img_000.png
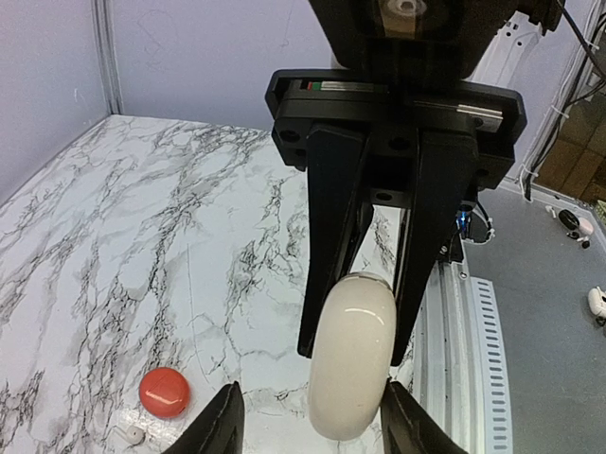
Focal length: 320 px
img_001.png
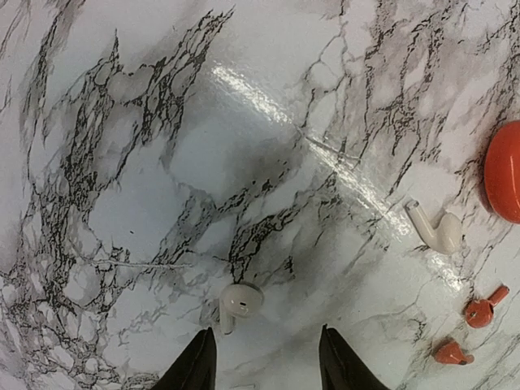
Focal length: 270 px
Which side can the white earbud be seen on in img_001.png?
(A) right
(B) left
(A)
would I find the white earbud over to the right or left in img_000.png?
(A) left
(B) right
(A)
